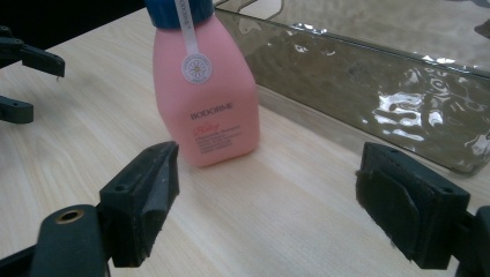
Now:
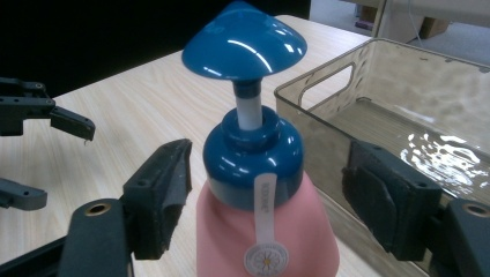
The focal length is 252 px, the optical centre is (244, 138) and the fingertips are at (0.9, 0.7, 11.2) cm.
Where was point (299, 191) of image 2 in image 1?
[211, 21]
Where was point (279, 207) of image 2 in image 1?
[197, 25]
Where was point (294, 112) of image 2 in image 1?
[232, 19]
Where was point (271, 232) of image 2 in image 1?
[195, 45]
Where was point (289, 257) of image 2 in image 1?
[212, 67]
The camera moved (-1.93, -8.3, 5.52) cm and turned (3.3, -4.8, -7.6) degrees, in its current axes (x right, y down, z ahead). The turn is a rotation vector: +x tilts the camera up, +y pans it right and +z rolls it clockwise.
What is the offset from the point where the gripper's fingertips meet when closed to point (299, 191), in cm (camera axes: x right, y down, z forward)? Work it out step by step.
Match in image 1: (211, 21)
Lens distortion: small
Corrected for the turn = (211, 21) rotated by (-3.3, 4.8, 7.6) degrees = (247, 37)
Shift in y = 37 - 191 = -154 px
Pixels from centre = 37 - 138 = -101 px
Depth = (focal length * move down - pixels from centre * move ahead) / shift = (252 * (-8.3) - (-101) * 5.52) / (-154) = (-2091.6 - (-557.52)) / (-154) = -1534.08 / (-154) = 10.0 cm
Right of the camera = (x - centre x) * depth / focal length = (299 - 244) * 10.0 / 252 = 2.2 cm
Down from the camera = (y - centre y) * depth / focal length = (191 - 138) * 10.0 / 252 = 2.1 cm
From the fingertips = (right, down, depth) - fingertips = (2.2, 2.1, 10.0) - (0.9, 0.7, 11.2) = (1.3, 1.4, -1.2) cm
Between the fingers? yes
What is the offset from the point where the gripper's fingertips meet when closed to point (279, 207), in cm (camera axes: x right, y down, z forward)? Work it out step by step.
Match in image 1: (197, 25)
Lens distortion: small
Corrected for the turn = (197, 25) rotated by (-3.3, 4.8, 7.6) degrees = (233, 39)
Shift in y = 39 - 207 = -168 px
Pixels from centre = 39 - 138 = -99 px
Depth = (focal length * move down - pixels from centre * move ahead) / shift = (252 * (-8.3) - (-99) * 5.52) / (-168) = (-2091.6 - (-546.48)) / (-168) = -1545.12 / (-168) = 9.2 cm
Right of the camera = (x - centre x) * depth / focal length = (279 - 244) * 9.2 / 252 = 1.3 cm
Down from the camera = (y - centre y) * depth / focal length = (207 - 138) * 9.2 / 252 = 2.5 cm
From the fingertips = (right, down, depth) - fingertips = (1.3, 2.5, 9.2) - (0.9, 0.7, 11.2) = (0.4, 1.8, -2.0) cm
Between the fingers? maybe
